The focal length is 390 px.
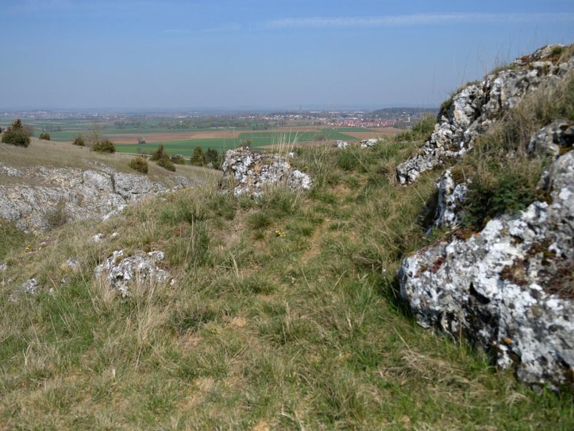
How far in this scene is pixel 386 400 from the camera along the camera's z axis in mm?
3023

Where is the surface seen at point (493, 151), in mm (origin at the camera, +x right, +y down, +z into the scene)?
(2224, -686, 4286)

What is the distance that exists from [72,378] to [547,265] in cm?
444

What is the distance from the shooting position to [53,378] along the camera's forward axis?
395cm

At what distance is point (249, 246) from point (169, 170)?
46.3 metres

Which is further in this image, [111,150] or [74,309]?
[111,150]

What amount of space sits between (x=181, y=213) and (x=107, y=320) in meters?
2.65

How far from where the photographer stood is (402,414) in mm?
2913

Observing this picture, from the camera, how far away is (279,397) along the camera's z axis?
3.25 metres

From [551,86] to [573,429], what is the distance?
3673mm

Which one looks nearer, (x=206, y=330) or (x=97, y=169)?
(x=206, y=330)

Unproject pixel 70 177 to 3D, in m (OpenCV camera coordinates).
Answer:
(-20.76, -3.60, 37.46)

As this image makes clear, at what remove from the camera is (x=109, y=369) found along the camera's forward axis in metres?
3.91

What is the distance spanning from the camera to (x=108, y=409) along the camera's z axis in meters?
3.43

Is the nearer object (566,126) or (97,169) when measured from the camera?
(566,126)

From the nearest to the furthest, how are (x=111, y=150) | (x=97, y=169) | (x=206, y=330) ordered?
(x=206, y=330) < (x=97, y=169) < (x=111, y=150)

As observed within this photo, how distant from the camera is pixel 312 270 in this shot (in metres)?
5.04

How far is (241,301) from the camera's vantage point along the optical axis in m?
4.77

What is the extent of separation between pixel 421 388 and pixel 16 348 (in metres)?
4.65

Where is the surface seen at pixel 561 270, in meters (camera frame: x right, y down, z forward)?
(2.04, 0.41, 2.97)

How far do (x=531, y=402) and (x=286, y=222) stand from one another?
434 centimetres

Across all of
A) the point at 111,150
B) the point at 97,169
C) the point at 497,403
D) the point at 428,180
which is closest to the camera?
the point at 497,403

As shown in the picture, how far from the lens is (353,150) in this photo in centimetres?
860
